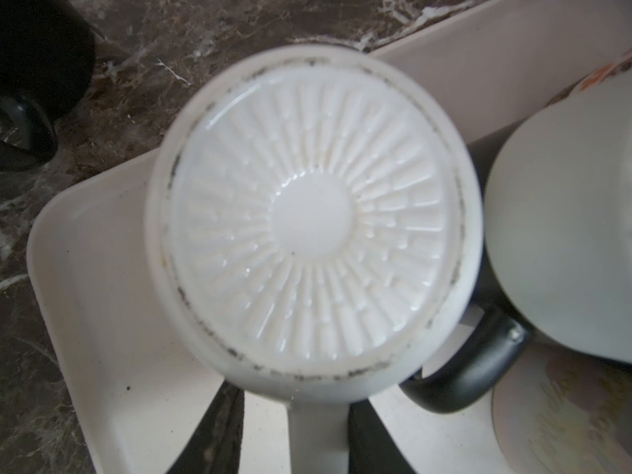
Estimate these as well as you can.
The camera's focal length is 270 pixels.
deeper object, pixel (360,414) vs pixel (83,171): pixel (83,171)
farther target (pixel (113,318), pixel (429,337)): pixel (113,318)
measured depth of pixel (178,272): 6.1 cm
pixel (294,367) distance from viewpoint: 6.4 cm
camera-to-pixel (180,164) distance: 6.2 cm
estimated 3D distance, pixel (180,164) to pixel (83,171): 13.5 cm
